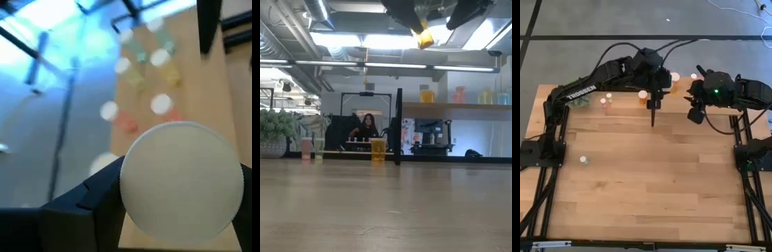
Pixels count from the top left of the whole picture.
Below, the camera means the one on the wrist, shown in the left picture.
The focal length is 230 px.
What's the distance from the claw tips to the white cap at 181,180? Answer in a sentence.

Right now, the white cap at 181,180 is 17 mm from the gripper tips.

